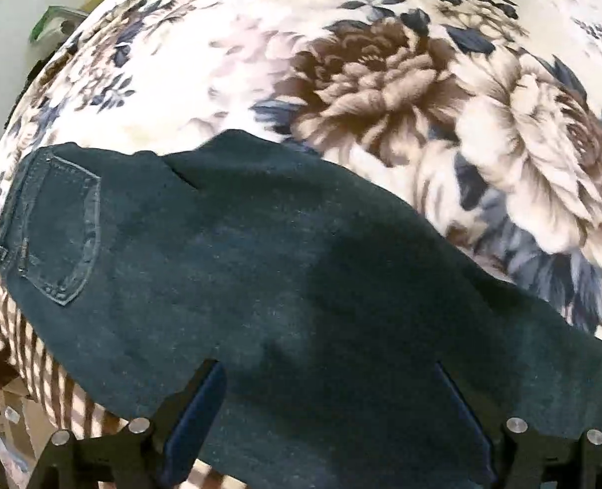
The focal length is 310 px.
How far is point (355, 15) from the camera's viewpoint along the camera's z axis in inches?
8.72

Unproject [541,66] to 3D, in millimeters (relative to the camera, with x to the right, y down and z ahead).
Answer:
(216, -177, 181)

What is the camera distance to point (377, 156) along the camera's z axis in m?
0.18

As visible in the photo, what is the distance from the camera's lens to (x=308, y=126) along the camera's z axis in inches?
7.76

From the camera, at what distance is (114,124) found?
240 mm

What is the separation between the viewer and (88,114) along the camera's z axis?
10.09 inches

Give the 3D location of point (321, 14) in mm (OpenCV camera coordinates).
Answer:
(14, -219, 228)

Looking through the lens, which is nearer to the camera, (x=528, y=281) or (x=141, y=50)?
(x=528, y=281)

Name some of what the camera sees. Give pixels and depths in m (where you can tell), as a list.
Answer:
- floral blanket [422, 90]: 0.189 m
- jeans [274, 290]

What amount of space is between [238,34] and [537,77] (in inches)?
10.92

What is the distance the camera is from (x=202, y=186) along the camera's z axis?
185 mm

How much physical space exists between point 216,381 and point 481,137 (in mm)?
211

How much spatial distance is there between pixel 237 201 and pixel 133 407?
14.5cm

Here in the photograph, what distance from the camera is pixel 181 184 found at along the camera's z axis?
7.46 inches

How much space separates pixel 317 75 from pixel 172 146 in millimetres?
123

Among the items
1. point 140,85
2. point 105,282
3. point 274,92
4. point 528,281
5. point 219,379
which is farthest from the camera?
point 140,85

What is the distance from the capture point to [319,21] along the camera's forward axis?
22.6cm

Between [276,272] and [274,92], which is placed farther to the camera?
[274,92]
